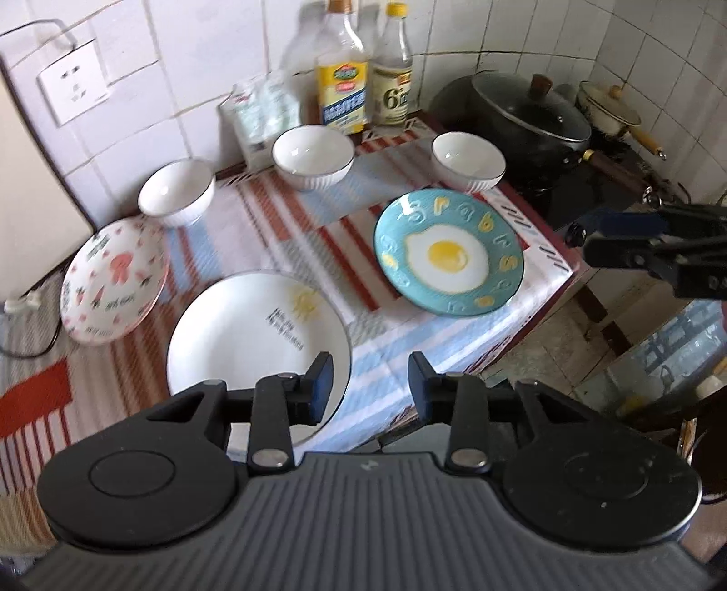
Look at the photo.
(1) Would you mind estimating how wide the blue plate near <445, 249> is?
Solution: 19.6 centimetres
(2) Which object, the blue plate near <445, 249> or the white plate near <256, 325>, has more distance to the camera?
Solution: the blue plate
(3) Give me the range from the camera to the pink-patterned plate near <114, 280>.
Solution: 38.4 centimetres
